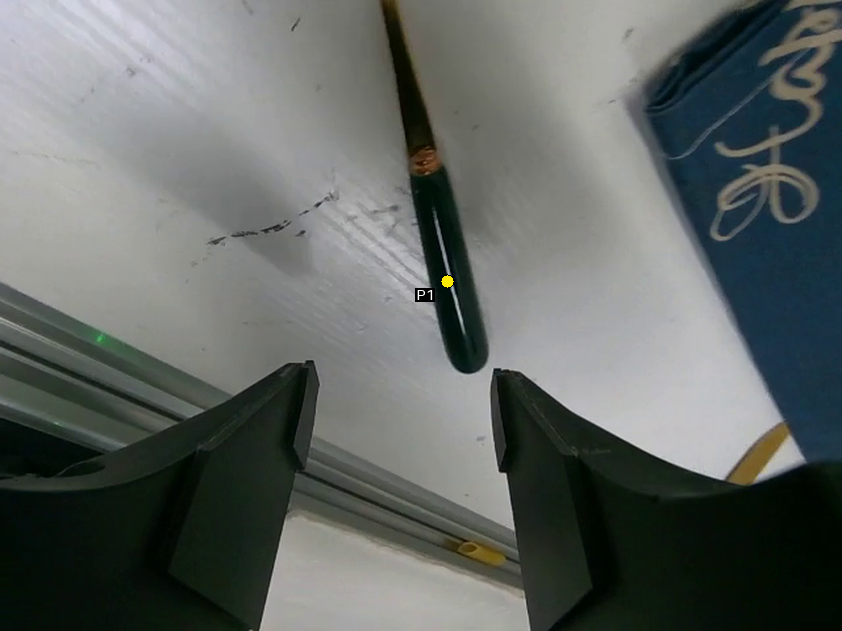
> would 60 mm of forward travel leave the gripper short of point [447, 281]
no
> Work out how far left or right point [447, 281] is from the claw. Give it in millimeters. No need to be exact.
Probably 14 mm to the right.
